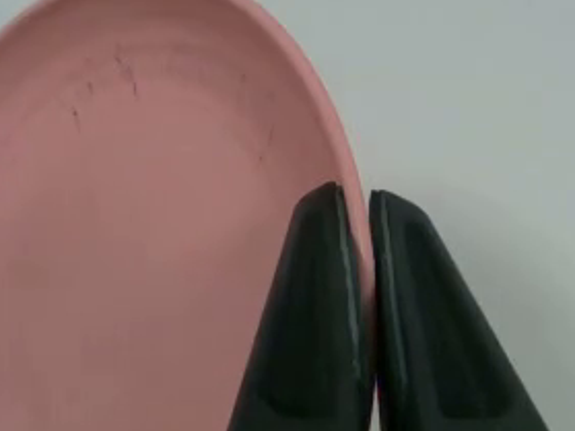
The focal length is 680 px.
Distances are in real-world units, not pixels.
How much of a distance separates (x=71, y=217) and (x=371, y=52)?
24.6 cm

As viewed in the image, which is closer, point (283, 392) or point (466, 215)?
point (283, 392)

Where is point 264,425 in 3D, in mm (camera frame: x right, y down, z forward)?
(-3, 25, 79)

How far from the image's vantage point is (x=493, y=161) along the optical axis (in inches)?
13.52

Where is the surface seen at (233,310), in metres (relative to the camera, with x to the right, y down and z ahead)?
(-0.012, 0.021, 0.151)

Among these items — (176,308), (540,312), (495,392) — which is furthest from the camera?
(540,312)

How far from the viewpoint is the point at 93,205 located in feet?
0.599

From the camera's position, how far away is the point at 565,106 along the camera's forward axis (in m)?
0.359

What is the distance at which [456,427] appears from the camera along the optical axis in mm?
79

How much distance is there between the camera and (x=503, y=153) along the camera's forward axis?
0.347 meters

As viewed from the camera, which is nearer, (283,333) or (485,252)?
(283,333)

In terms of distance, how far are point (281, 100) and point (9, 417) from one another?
11.7 cm

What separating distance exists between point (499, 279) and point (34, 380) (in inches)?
8.09

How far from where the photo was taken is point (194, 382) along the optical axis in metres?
0.153

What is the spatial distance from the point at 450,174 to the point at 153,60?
20.5 cm

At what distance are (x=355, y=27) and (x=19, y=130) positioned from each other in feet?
0.817

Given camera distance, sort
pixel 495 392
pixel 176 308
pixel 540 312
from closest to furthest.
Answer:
pixel 495 392, pixel 176 308, pixel 540 312

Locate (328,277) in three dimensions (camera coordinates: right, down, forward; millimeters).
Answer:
(6, 9, 103)

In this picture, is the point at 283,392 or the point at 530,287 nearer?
the point at 283,392

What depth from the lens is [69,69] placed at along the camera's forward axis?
7.29 inches

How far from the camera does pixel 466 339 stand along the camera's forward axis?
91 millimetres

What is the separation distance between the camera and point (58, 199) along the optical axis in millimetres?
190

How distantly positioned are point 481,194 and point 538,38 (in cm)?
11.6
